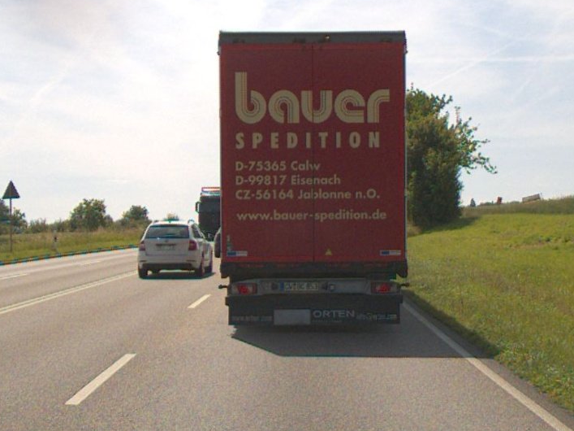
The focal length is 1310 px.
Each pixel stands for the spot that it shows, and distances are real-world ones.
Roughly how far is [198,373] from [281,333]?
4.86 m

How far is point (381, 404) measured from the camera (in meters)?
10.9

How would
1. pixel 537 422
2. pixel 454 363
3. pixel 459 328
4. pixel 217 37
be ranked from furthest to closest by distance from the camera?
pixel 459 328
pixel 217 37
pixel 454 363
pixel 537 422

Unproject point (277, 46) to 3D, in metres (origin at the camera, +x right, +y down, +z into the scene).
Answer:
(-0.13, -2.12, 17.30)

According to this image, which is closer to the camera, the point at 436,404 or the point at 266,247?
the point at 436,404

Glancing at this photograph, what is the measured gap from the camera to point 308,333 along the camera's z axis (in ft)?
58.5

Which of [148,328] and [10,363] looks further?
[148,328]

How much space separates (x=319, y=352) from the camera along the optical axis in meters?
15.2

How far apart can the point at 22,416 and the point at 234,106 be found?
25.9 feet

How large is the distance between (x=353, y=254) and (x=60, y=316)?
572cm

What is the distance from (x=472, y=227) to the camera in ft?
251

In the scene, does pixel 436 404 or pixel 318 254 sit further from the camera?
pixel 318 254

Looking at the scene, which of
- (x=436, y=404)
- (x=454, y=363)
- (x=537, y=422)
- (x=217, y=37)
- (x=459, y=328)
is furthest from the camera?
(x=459, y=328)

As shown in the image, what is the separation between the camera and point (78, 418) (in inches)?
401

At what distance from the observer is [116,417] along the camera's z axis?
10221 mm

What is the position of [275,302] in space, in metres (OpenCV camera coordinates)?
(-0.15, 1.11, 17.53)

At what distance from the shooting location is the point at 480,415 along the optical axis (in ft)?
33.9

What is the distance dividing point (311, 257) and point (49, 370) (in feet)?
16.4

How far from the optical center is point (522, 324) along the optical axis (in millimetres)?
18087

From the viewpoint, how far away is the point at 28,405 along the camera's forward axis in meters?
10.8

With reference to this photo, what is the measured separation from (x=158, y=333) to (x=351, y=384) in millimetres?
6096

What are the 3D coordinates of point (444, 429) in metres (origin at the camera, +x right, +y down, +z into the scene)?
(1.17, 1.51, 9.69)

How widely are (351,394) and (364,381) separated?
3.35 ft
